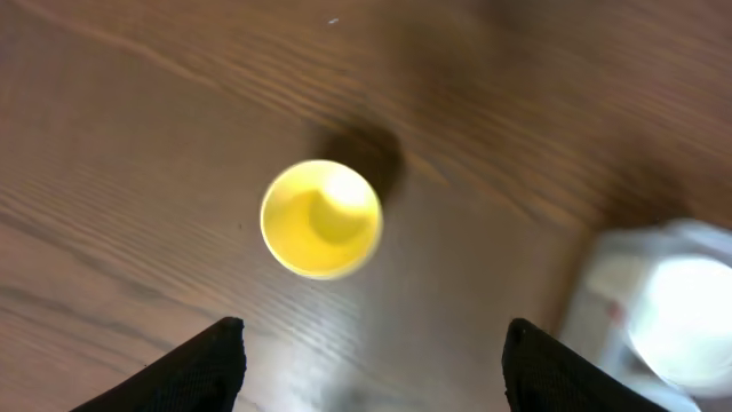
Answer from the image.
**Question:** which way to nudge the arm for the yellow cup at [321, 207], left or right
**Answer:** left

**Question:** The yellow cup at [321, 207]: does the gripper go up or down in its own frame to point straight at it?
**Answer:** down

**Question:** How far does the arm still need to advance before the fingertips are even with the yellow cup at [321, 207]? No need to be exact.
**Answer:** 0.22 m

